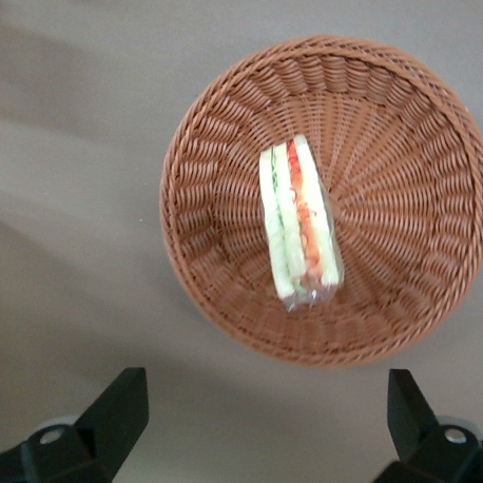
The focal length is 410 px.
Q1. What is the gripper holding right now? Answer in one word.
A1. Nothing

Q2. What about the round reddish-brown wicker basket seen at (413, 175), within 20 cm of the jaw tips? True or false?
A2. False

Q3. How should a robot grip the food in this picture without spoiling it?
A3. Grip it gently by its sides so the soft bread and filling aren't squashed.

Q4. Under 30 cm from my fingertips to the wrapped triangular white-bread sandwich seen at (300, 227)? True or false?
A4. True

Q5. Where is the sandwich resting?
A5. The sandwich is inside the round wicker basket.

